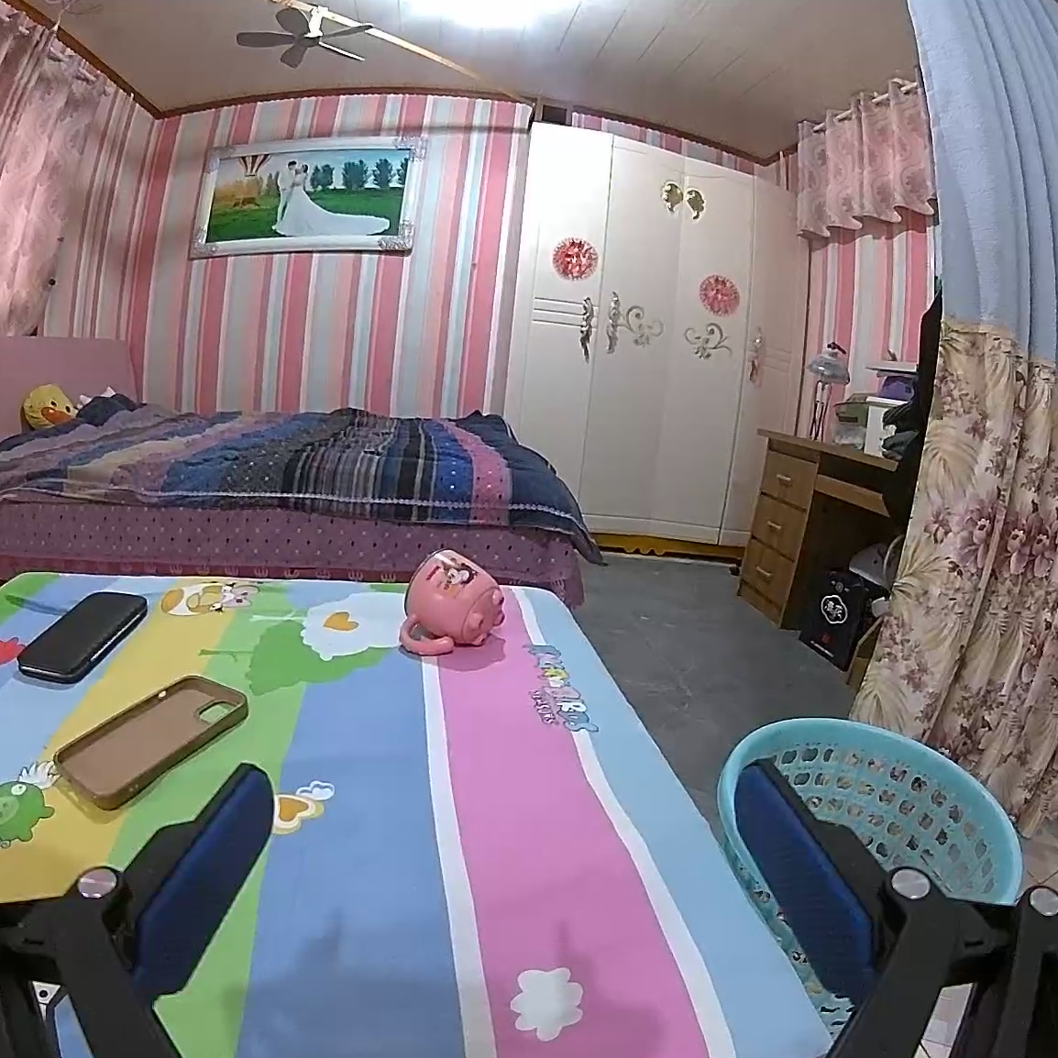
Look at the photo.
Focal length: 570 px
Between the low table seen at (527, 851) and the teal plastic basket, the more distant from the lens is the teal plastic basket.
Out of the empty olive-brown phone case seen at (156, 741) and the pink mug, the one further from the camera is the pink mug.
For the wooden desk versus the white wardrobe, closer to the camera is the wooden desk.
The real width of the pink mug is roughly 3.6in.
